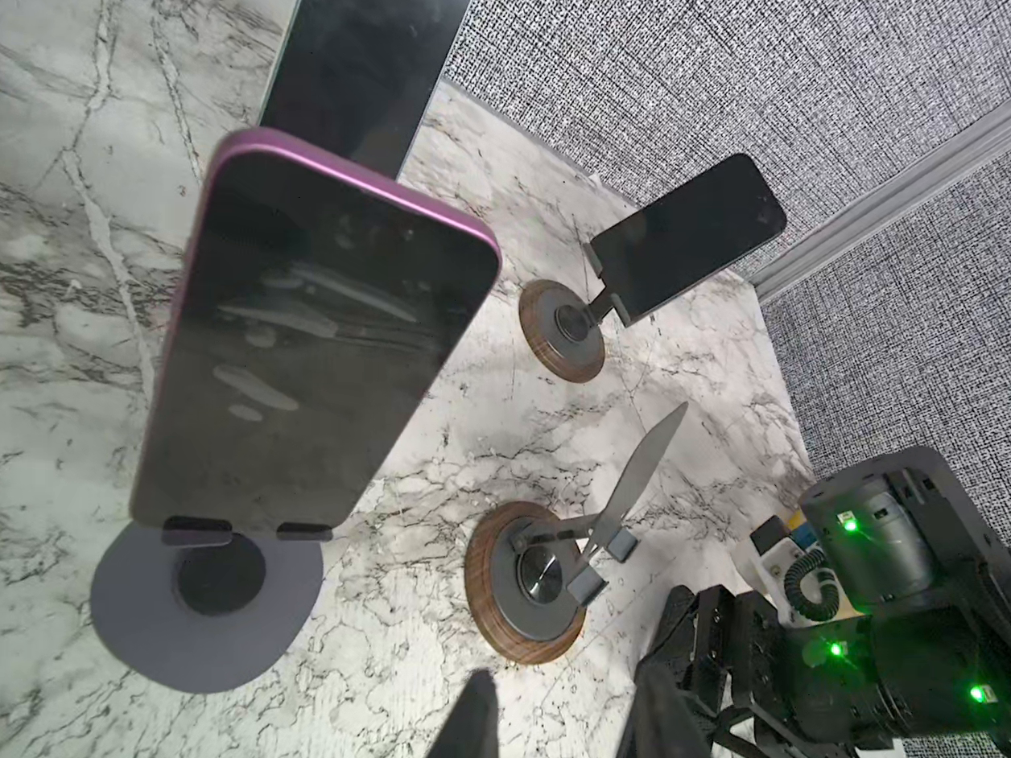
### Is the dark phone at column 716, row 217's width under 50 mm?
No

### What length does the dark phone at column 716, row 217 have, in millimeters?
145

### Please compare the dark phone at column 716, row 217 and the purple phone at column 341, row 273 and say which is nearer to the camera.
purple phone

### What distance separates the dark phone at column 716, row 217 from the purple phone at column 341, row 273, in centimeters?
34.0

